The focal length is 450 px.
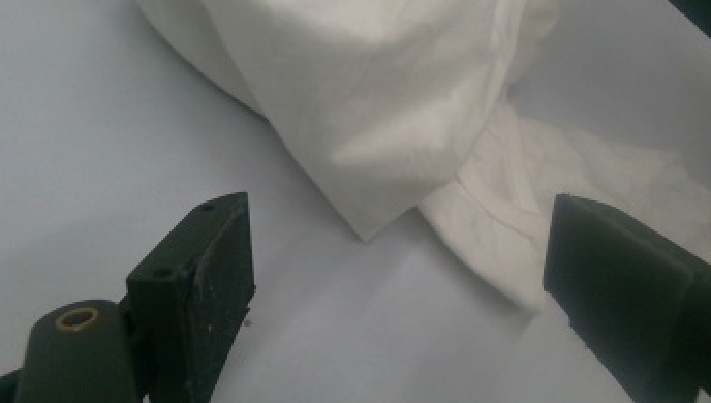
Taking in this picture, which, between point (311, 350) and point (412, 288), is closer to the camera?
point (311, 350)

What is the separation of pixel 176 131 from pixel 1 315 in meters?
0.071

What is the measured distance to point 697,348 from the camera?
64 mm

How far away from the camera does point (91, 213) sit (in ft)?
0.417

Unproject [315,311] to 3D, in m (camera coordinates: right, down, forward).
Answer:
(-0.013, 0.035, 0.140)

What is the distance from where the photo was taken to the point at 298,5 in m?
0.110

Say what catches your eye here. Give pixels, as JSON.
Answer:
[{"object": "cloth", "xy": [381, 83]}]

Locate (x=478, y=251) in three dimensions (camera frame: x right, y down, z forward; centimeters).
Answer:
(4.9, 2.0, 17.7)

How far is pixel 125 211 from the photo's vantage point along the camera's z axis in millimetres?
131

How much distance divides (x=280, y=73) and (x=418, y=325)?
0.093 meters

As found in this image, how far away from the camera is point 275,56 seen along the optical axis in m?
0.116

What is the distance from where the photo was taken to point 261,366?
4.99 inches

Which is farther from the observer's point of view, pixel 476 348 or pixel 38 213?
pixel 476 348

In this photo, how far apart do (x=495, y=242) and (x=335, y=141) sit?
90mm

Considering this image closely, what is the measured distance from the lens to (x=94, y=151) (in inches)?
5.32

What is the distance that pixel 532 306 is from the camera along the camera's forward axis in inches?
6.88

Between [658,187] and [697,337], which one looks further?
[658,187]

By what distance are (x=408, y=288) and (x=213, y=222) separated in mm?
93
